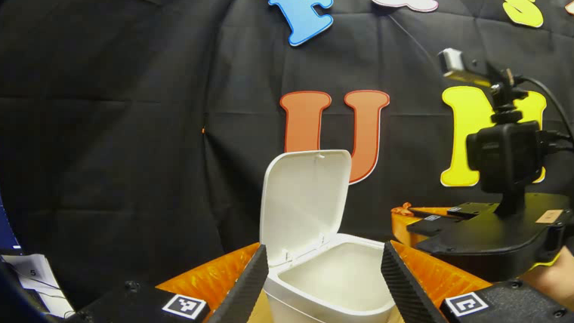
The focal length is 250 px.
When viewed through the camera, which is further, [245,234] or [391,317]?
[245,234]

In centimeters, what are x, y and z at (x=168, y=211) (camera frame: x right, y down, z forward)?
(-36.4, 17.4, 66.0)

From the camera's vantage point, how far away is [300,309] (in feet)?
0.787

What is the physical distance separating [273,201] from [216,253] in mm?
610

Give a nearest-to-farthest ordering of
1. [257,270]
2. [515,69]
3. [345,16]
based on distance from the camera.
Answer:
[257,270] < [515,69] < [345,16]

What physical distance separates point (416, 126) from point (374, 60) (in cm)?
24.4

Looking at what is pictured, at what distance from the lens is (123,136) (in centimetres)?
54.1

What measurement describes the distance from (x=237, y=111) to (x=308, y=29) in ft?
1.232

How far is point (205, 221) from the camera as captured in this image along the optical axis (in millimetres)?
745

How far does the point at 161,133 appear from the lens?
0.635m

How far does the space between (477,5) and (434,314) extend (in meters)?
0.907

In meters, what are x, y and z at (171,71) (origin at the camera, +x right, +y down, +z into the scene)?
(-0.366, -0.300, 0.633)

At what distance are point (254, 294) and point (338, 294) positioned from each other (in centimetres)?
37.3

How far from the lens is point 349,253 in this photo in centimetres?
40.6

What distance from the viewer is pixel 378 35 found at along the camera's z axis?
0.578 metres

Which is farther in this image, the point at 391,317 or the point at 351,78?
the point at 351,78

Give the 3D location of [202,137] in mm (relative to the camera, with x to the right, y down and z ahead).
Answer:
(-279, -83, 755)

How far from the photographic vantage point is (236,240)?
30.28 inches

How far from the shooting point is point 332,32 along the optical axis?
2.074ft

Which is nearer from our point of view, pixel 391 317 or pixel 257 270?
pixel 257 270

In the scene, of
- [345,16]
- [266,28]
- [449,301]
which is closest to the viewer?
[449,301]

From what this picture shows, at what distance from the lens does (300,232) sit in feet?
1.118

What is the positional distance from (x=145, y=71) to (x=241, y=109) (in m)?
0.335
